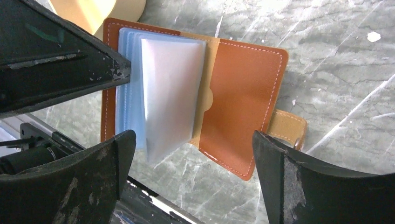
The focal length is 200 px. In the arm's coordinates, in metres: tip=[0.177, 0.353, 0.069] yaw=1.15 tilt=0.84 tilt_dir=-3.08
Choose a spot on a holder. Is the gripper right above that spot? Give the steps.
Holder: pixel (243, 93)
Going straight down, the gripper lands at: (211, 127)
Offset right in the picture: about 0.029 m
Offset up in the picture: about 0.031 m
Picture right, in the arm's axes = (cos(yaw), sin(yaw)) = (cos(1.15), sin(1.15)) = (0.408, 0.913)
Picture up, in the arm's axes = (-sin(yaw), cos(yaw)) = (-0.913, 0.408)
Move = offset right * picture right + offset up * picture up = 0.029 * (0.408, 0.913) + 0.031 * (-0.913, 0.408) = (-0.016, 0.039) m
Target = tip + move = (0.177, 0.353) + (-0.016, 0.039) = (0.161, 0.392) m
Length of the move = sqrt((-0.016)^2 + 0.039^2) = 0.042 m
Lined up (within 0.02 m)? 0.042 >= 0.02, so no
